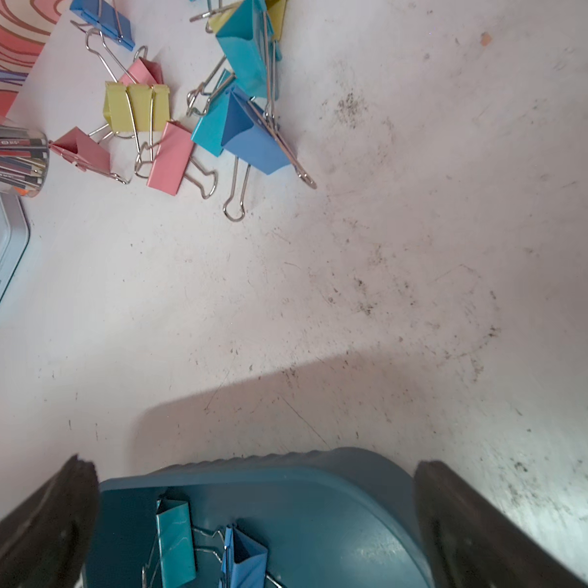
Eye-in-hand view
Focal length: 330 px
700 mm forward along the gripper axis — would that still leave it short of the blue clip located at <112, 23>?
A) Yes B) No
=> B
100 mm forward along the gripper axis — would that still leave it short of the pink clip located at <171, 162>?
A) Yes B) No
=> A
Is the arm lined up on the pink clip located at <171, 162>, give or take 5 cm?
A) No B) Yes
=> A
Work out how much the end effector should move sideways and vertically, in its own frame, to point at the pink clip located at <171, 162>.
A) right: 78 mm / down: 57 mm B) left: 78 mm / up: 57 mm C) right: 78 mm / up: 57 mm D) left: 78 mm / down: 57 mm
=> B
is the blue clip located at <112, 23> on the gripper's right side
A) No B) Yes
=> A
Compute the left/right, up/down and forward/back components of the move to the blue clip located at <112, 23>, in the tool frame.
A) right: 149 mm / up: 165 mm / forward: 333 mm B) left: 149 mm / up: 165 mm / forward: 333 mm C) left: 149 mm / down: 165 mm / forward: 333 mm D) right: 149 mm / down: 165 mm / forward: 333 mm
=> B
